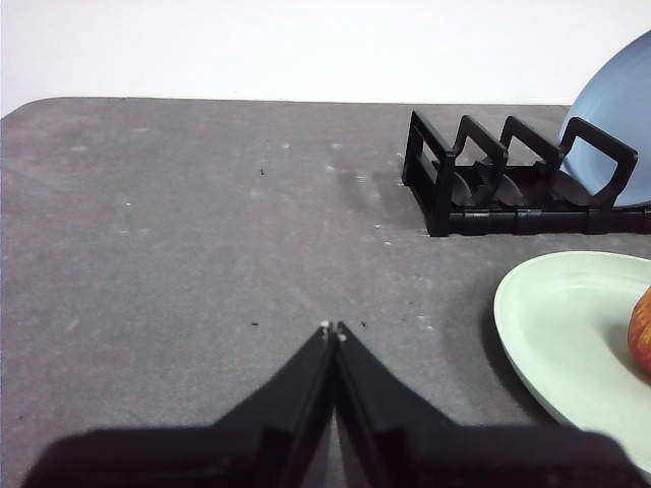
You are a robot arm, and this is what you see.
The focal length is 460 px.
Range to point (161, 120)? ~0.624 metres
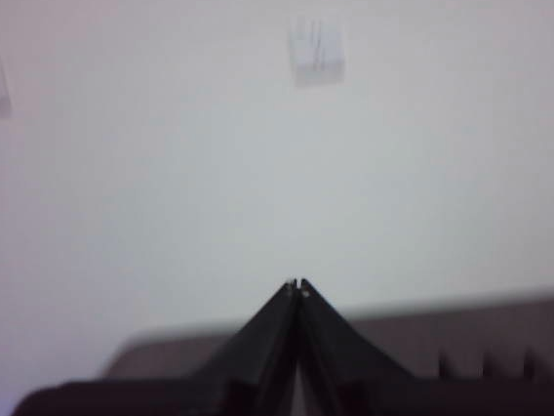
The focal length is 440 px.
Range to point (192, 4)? ~0.720 metres
